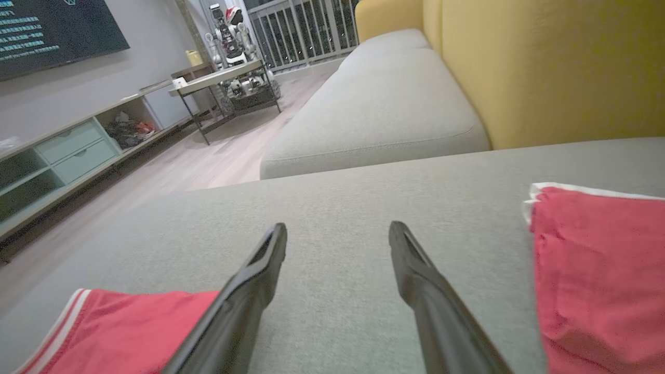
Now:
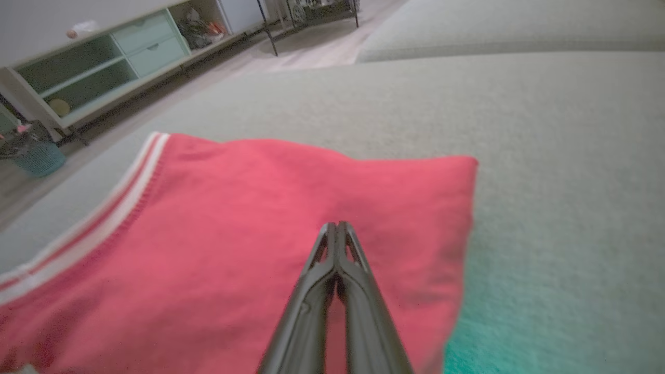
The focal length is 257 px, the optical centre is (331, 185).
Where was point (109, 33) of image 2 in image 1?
[32, 147]
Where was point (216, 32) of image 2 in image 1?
[147, 130]
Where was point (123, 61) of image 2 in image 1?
[49, 171]
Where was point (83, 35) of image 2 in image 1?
[5, 151]
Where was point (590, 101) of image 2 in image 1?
[357, 226]
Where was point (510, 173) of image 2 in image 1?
[296, 295]
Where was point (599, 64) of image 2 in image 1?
[378, 188]
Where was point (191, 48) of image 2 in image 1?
[122, 147]
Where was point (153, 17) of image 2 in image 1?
[79, 127]
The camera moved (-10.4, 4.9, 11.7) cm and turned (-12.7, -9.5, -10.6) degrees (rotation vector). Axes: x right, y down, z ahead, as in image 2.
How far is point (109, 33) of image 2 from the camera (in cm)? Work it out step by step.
Same point in image 1: (32, 147)
Lens distortion: too large to triangulate
Depth ≈ 159.3 cm
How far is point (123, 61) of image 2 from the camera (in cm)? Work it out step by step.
Same point in image 1: (49, 171)
Lens distortion: too large to triangulate
Depth ≈ 174.4 cm
